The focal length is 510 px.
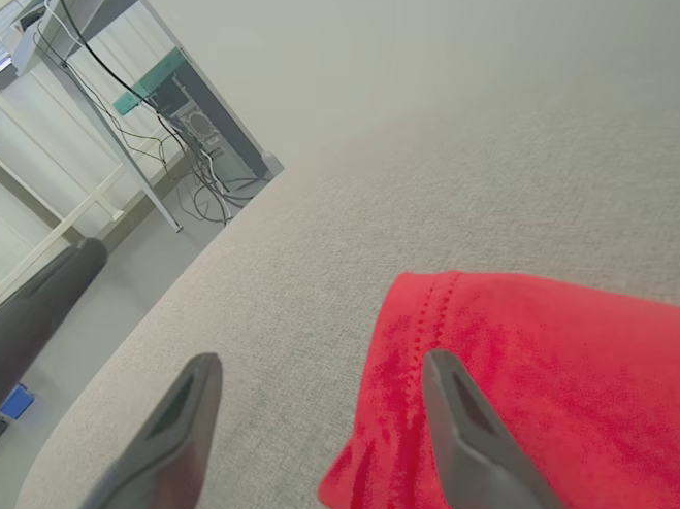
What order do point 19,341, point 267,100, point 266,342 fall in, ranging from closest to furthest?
point 19,341 < point 266,342 < point 267,100

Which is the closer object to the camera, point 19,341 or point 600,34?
point 19,341

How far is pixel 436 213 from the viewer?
30.3cm

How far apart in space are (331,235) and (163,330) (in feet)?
0.614

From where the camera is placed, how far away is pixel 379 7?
0.772 m

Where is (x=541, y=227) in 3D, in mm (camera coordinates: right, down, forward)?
(90, -12, 237)

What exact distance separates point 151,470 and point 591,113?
29.7 centimetres

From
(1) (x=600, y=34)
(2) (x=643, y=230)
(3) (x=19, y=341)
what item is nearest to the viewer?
(3) (x=19, y=341)

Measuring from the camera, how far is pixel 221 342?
1.148 ft

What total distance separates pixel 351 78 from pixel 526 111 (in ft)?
2.003

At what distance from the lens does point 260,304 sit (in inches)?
13.94

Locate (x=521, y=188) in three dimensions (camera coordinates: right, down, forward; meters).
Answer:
(0.093, -0.034, 0.272)

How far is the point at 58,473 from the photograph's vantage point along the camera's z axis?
35.9cm

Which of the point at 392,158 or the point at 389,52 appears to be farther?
the point at 389,52

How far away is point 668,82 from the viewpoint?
0.897ft

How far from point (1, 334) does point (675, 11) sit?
0.668 m

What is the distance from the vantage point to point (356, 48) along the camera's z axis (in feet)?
2.801

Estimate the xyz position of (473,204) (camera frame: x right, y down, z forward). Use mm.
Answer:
(73, -27, 289)

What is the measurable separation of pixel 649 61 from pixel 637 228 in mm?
153

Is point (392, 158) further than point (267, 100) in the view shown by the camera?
No

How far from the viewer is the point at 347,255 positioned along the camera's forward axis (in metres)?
0.330

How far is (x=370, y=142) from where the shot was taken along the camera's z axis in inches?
19.04
